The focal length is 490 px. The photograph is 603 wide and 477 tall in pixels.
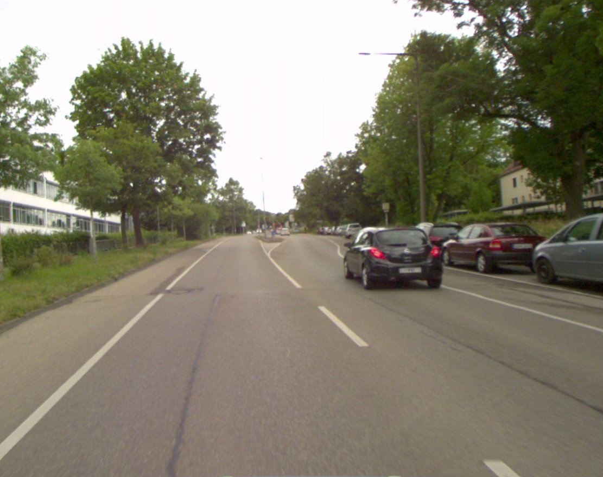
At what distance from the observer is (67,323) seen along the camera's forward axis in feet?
27.9

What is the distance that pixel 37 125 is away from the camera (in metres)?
11.7

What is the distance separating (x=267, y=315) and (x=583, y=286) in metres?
6.70

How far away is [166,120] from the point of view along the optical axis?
107 ft

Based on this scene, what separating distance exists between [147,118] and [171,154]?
342cm

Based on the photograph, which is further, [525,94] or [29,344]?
[525,94]

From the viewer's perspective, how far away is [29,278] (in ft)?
40.1

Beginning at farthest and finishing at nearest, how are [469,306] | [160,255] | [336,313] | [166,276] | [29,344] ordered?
[160,255], [166,276], [469,306], [336,313], [29,344]

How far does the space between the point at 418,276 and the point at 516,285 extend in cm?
377

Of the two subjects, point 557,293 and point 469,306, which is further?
point 557,293

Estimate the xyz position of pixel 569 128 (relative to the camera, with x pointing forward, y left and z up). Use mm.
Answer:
(24217, -11679, 4937)

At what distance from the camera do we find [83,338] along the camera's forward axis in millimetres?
7370

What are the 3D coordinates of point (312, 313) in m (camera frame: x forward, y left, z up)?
(9.32, -0.11, -1.38)

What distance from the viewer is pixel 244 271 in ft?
59.0

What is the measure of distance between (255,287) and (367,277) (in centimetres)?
331

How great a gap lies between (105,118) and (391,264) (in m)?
26.0

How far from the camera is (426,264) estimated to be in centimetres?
1044

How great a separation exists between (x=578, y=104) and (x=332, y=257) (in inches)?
458

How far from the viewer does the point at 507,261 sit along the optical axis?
47.0ft

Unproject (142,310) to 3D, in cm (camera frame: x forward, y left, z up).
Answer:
(996, 339, -150)

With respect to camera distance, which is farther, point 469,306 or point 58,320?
point 469,306

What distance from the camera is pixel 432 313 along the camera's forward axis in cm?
920

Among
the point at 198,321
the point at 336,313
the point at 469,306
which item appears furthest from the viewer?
the point at 469,306
